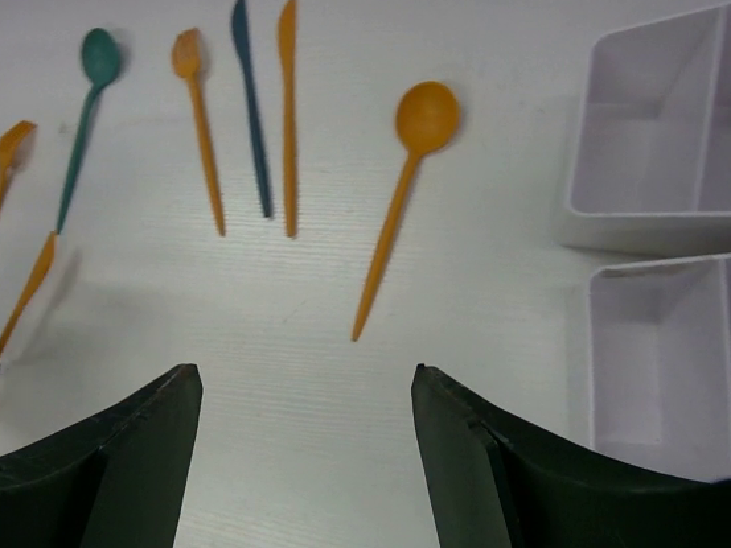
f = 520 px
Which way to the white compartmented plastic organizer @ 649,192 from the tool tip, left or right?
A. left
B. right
B. right

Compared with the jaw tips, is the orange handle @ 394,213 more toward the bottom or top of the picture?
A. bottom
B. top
B. top

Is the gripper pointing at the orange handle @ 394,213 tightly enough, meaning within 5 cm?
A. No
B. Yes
A. No

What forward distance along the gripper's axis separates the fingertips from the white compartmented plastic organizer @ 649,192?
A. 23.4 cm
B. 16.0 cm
B. 16.0 cm

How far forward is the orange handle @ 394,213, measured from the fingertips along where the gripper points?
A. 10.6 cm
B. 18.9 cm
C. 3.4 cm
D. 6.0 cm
B. 18.9 cm

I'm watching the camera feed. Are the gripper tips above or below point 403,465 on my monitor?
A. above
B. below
A. above

